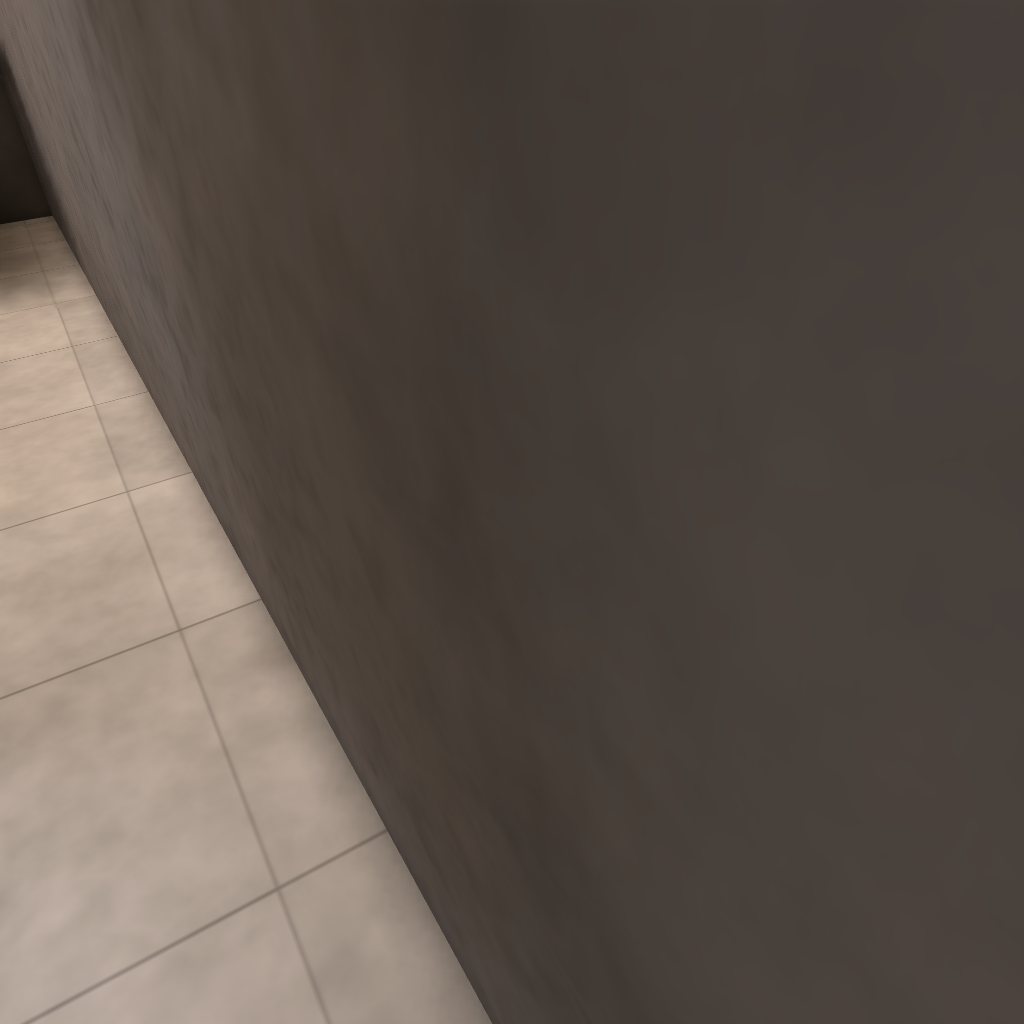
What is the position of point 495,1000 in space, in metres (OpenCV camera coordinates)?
(-0.011, 0.331, 0.536)

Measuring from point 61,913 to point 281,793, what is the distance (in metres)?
0.20

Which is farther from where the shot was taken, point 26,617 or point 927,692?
point 26,617

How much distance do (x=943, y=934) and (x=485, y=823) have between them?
11.20 inches

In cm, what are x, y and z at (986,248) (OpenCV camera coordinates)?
(5.7, -3.2, 9.5)

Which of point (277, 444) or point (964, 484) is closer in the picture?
point (964, 484)

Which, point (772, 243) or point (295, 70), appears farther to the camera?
point (295, 70)

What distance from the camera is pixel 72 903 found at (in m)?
0.68

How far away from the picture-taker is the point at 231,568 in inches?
42.14

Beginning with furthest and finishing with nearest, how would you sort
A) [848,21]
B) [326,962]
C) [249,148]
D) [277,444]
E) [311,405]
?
[326,962], [277,444], [311,405], [249,148], [848,21]

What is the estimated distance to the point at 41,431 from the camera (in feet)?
4.83

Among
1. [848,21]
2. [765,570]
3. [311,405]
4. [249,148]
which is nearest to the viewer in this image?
[848,21]

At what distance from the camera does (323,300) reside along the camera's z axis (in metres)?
0.34

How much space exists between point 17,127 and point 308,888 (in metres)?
3.33

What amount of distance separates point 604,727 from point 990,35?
19.0 centimetres

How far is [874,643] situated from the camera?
132 millimetres

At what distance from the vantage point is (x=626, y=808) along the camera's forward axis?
0.792 feet

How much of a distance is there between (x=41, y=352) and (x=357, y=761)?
156.3 cm

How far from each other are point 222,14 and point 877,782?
364 millimetres

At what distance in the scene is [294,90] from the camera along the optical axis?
283mm

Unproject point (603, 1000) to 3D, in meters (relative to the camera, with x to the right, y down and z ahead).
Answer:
(0.038, 0.201, 0.326)

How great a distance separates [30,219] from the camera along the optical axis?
10.179 ft

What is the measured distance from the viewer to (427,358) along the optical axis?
259 millimetres
